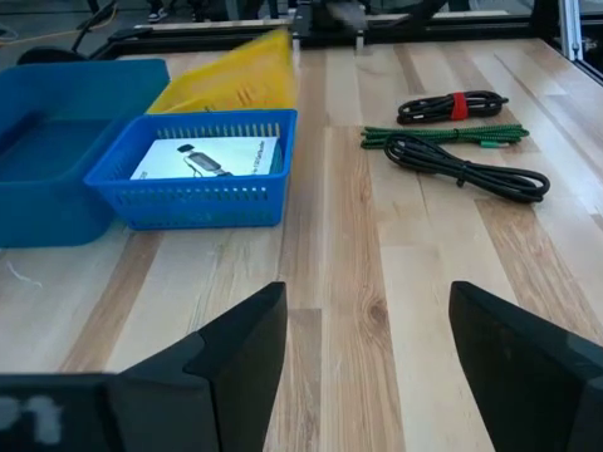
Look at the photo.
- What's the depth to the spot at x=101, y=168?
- 328 millimetres
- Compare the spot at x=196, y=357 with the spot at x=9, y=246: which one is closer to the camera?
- the spot at x=196, y=357
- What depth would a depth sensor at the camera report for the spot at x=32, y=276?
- 326 millimetres
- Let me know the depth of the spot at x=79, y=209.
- 326 millimetres
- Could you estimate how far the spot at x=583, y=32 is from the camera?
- 657 millimetres
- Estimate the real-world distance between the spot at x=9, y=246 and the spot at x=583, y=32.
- 860 millimetres
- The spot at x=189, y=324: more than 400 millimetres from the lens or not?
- no
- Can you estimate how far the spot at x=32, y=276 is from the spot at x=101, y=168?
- 97 millimetres
